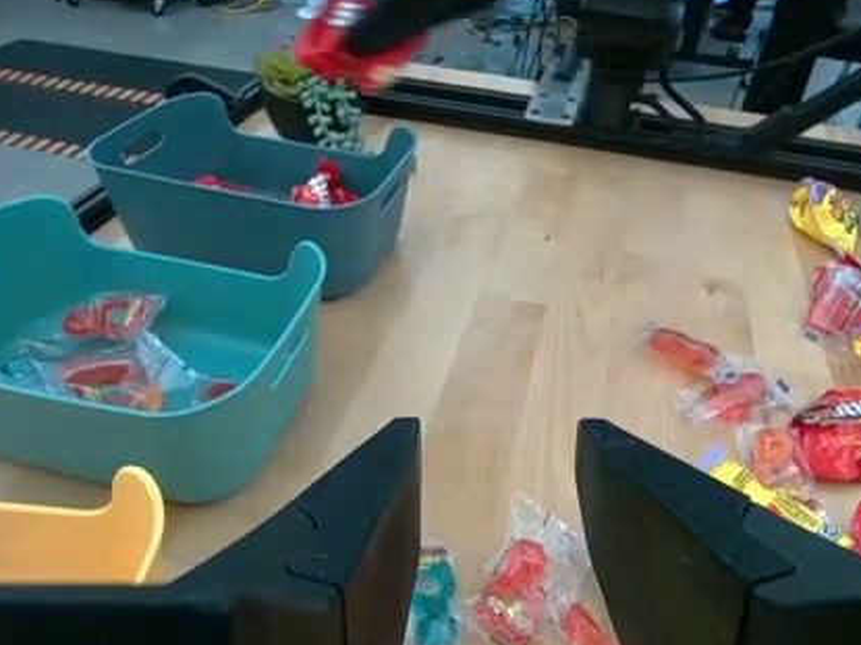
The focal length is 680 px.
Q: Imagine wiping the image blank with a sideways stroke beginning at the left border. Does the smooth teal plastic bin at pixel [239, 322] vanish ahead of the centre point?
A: yes
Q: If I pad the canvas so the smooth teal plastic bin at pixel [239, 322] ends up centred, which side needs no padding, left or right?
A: right
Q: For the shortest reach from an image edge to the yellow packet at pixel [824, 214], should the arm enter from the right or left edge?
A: right
